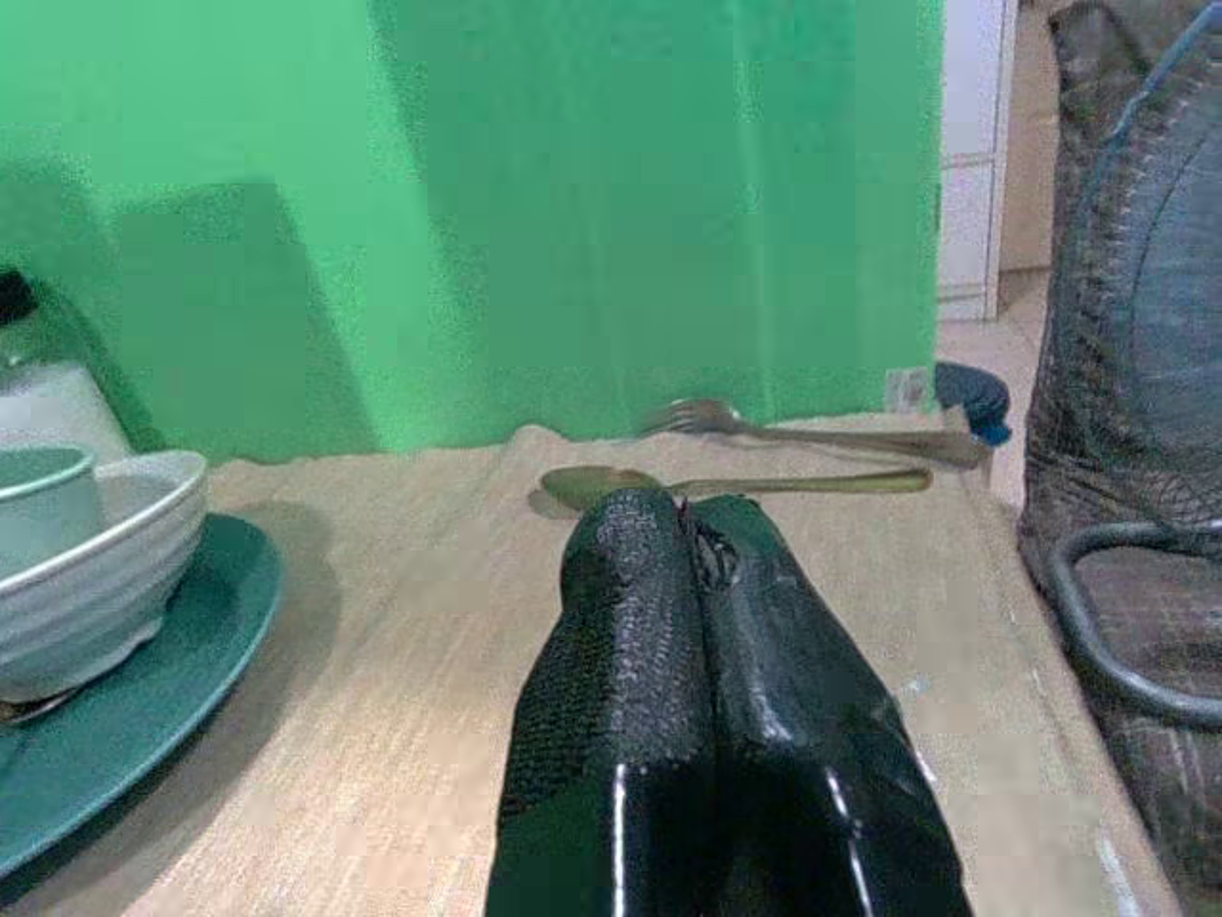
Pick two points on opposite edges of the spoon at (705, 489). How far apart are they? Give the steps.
Actual span ≈ 18.3 cm
Edge pixels: (545, 489), (923, 489)
Span in the image = 923 - 545 = 378 px
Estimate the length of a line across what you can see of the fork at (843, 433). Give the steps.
Actual span ≈ 17.1 cm
Edge pixels: (657, 413), (989, 450)
Span in the image = √((989 - 657)² + (450 - 413)²) = 334 px
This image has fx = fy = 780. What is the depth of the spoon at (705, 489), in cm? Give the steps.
Distance from the camera = focal length · actual span / span in the image = 780 · 18.3 / 378 = 37.8 cm
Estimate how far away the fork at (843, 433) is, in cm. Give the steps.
Distance from the camera = focal length · actual span / span in the image = 780 · 17.1 / 334 = 39.9 cm
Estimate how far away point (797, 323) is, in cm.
39.6
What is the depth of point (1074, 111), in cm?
71.7
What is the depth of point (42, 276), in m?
0.475
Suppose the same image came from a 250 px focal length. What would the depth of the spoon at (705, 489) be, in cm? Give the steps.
Distance from the camera = focal length · actual span / span in the image = 250 · 18.3 / 378 = 12.1 cm
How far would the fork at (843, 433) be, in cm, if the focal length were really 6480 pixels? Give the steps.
Distance from the camera = focal length · actual span / span in the image = 6480 · 17.1 / 334 = 331.8 cm
